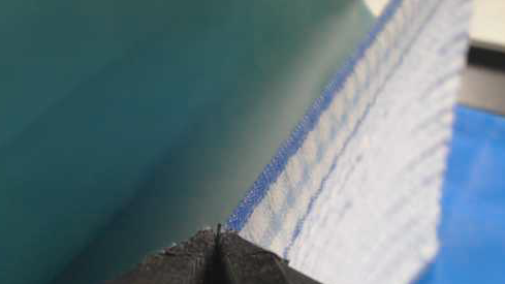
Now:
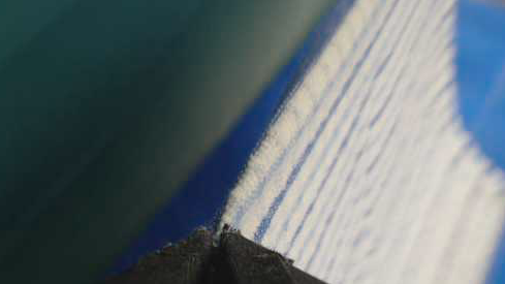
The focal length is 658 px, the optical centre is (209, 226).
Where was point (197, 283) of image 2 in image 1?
on the gripper
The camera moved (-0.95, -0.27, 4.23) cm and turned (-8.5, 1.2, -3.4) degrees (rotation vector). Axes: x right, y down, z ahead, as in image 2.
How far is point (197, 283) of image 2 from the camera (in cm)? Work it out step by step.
Same point in image 1: it moves with the camera, so can't triangulate
Depth by eye ≈ 13.7 cm
